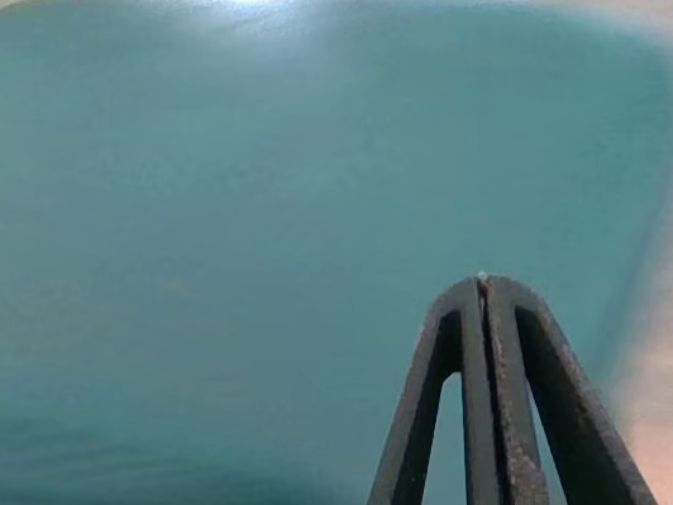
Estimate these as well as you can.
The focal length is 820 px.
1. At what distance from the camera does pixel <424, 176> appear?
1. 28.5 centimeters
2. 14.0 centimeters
1. 28.5 centimeters
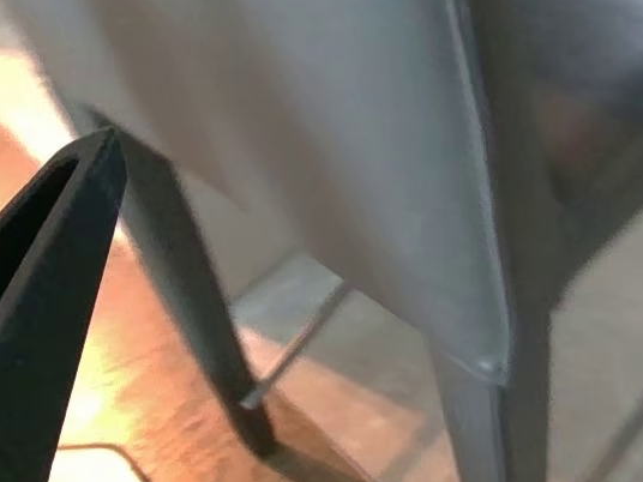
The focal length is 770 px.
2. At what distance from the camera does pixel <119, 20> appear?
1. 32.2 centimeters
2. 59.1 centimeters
1. 32.2 centimeters
